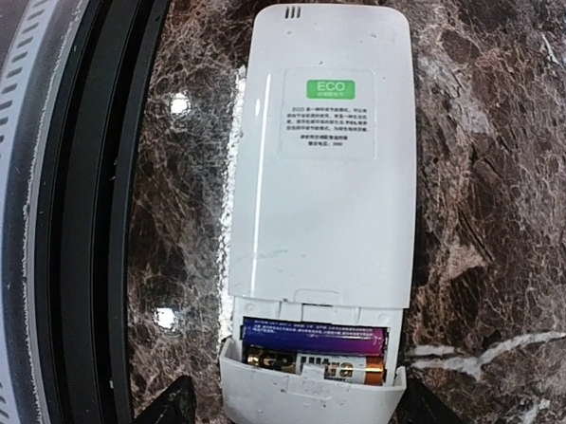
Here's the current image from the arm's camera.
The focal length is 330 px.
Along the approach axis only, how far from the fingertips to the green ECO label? Roughly 1.6 inches.
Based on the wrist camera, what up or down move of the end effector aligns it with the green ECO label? Up by 3.4 inches.
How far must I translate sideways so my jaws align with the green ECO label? Right by 0.4 inches.
